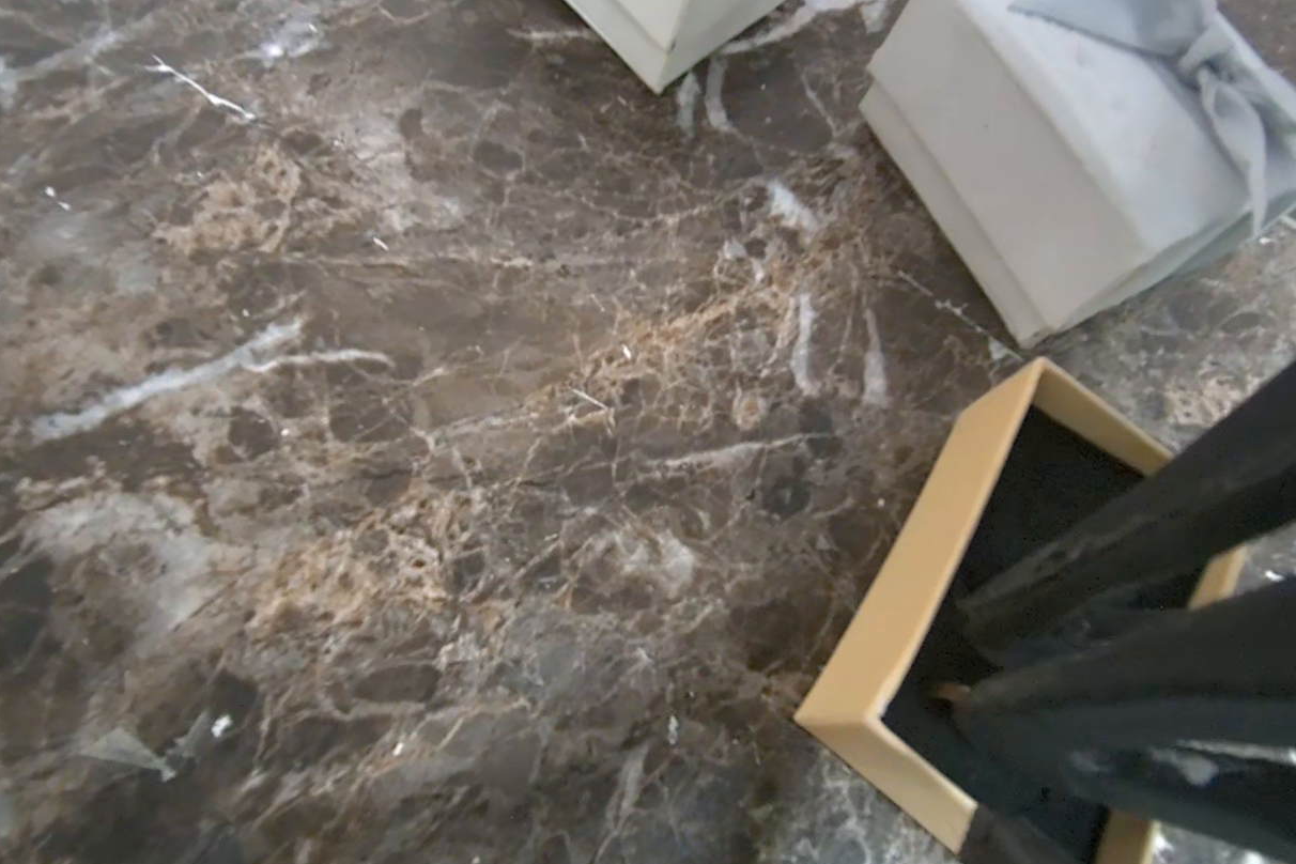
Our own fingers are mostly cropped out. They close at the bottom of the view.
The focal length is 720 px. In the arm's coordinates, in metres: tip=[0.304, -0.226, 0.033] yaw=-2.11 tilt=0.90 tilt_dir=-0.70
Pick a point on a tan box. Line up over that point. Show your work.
Tan box: at (864, 673)
Going straight down, the gripper lands at: (573, 841)
Offset right in the image ≈ 0.045 m
Offset up in the image ≈ 0.024 m
Image right, in the arm's axes = (cos(yaw), sin(yaw)) = (cos(-2.11), sin(-2.11)) = (-0.513, -0.858)
Image up, in the arm's axes = (-sin(yaw), cos(yaw)) = (0.858, -0.513)
Move = offset right × image right + offset up × image up = 0.045 × (-0.513, -0.858) + 0.024 × (0.858, -0.513) = (-0.002, -0.051) m
New position = tip + move = (0.304, -0.226) + (-0.002, -0.051) = (0.302, -0.277) m
Length of the move = √((-0.002)² + (-0.051)²) = 0.051 m
Lined up already (within 0.02 m)? 0.051 ≥ 0.02, so no
